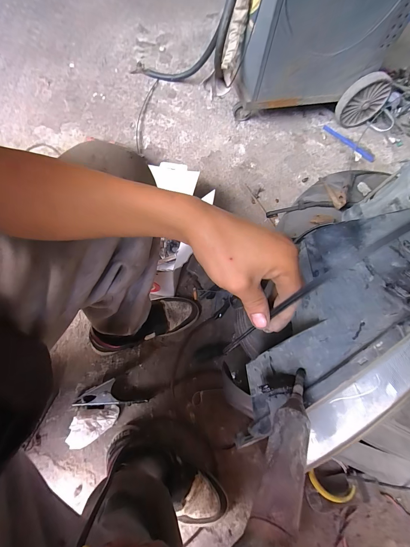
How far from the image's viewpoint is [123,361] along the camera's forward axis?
0.655 meters

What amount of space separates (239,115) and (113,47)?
0.738 m

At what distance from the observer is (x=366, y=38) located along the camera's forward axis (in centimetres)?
76.8

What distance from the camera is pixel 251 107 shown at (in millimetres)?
951

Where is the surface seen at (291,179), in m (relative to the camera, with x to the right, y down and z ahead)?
(0.315, -0.342, 0.950)

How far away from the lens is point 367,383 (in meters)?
0.269

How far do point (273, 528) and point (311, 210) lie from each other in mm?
514

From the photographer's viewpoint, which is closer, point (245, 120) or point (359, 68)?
point (359, 68)

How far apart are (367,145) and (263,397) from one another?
1.128m

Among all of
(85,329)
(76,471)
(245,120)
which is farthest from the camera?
(245,120)

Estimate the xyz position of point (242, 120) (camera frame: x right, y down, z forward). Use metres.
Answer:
(0.151, -0.607, 1.042)

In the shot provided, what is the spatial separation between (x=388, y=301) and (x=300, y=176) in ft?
2.648

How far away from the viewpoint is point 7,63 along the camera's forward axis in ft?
3.548

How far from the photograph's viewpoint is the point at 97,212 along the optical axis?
0.228 m

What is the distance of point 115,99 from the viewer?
106.5 centimetres

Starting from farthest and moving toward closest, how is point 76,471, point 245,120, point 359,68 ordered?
point 245,120 > point 359,68 > point 76,471

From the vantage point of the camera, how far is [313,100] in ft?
3.183

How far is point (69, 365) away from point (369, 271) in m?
0.664

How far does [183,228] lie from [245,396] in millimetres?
363

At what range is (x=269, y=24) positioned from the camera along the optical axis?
715mm

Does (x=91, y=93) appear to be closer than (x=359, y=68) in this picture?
No

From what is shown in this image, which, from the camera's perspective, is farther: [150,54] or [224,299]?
[150,54]

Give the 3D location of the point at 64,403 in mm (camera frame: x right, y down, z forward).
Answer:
(-326, 302, 608)
